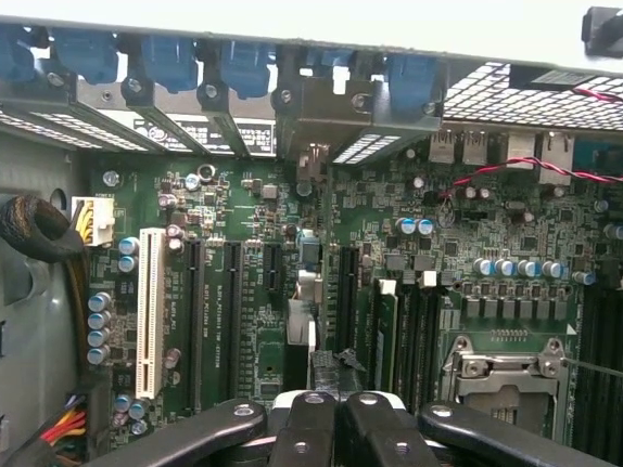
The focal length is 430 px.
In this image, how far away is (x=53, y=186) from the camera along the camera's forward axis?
0.651 ft

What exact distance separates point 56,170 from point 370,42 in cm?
17.9

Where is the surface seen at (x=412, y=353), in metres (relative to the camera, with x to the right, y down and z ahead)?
(0.056, 0.066, 0.235)

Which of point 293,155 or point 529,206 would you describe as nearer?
point 293,155

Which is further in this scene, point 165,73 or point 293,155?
point 293,155

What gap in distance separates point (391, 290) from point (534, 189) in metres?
0.102

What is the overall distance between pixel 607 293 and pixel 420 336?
0.111 metres

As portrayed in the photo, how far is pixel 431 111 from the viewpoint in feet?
0.395

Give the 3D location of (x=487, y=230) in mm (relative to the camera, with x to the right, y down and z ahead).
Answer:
(98, -2, 237)

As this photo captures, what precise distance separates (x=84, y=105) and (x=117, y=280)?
124 mm

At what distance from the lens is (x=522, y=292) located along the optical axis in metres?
0.239

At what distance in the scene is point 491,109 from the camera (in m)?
0.177

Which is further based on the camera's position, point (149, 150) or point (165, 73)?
point (149, 150)

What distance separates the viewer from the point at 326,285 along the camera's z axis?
0.229 meters

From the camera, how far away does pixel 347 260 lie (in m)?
0.227

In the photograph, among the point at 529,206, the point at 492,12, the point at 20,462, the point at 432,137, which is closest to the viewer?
the point at 492,12

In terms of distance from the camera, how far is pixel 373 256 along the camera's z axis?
0.233 metres

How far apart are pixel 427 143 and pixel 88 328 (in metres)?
0.201

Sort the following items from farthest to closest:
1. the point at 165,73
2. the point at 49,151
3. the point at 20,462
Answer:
the point at 49,151
the point at 20,462
the point at 165,73

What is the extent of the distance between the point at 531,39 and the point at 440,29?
0.059ft

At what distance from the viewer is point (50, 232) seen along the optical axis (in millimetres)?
173

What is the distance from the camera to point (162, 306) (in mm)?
224

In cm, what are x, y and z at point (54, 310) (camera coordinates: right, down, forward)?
(-12.3, 3.7, 20.3)
